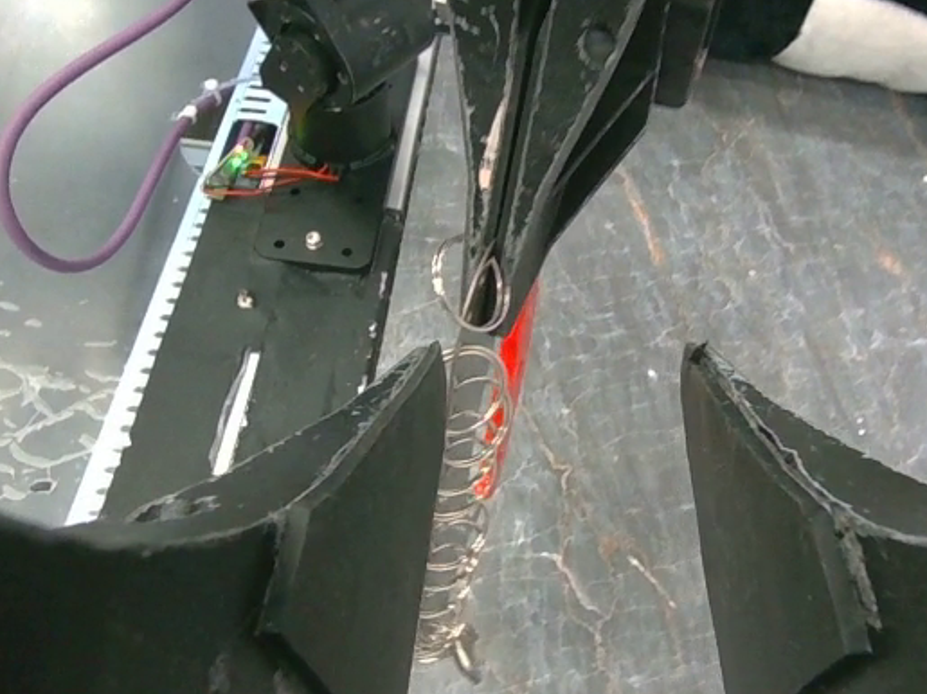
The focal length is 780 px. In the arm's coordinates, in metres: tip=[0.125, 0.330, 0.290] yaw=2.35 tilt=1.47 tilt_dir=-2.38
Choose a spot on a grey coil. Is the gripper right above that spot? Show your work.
Grey coil: at (472, 362)
Where the gripper would land: (474, 616)
Gap right in the picture ≈ -0.016 m
Gap up in the picture ≈ 0.020 m
Picture right, in the arm's axes = (cos(yaw), sin(yaw)) = (cos(2.35), sin(2.35)) = (-0.703, 0.711)
Picture up, in the arm's axes = (-sin(yaw), cos(yaw)) = (-0.711, -0.703)
Move = gap right × picture right + gap up × picture up = -0.016 × (-0.703, 0.711) + 0.020 × (-0.711, -0.703) = (-0.003, -0.025) m
New position = tip + move = (0.125, 0.330) + (-0.003, -0.025) = (0.122, 0.305) m
Length of the move = √((-0.003)² + (-0.025)²) = 0.025 m
Lined up (within 0.02 m)? 0.025 ≥ 0.02, so no
